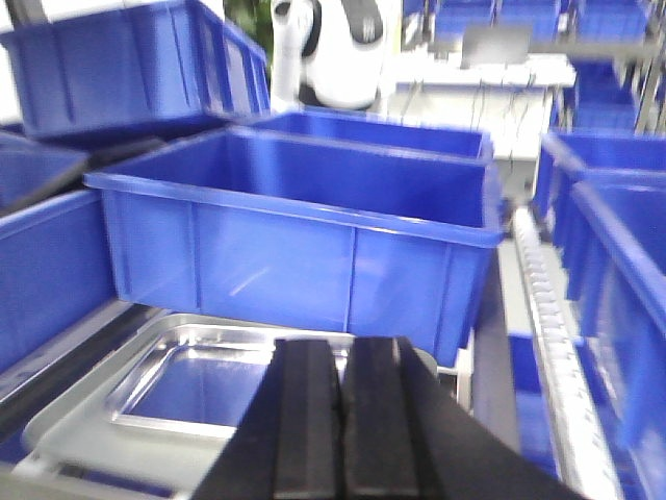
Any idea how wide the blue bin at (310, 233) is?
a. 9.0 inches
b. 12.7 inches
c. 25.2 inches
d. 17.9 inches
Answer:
d.
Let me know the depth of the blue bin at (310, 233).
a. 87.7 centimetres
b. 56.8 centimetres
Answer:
b.
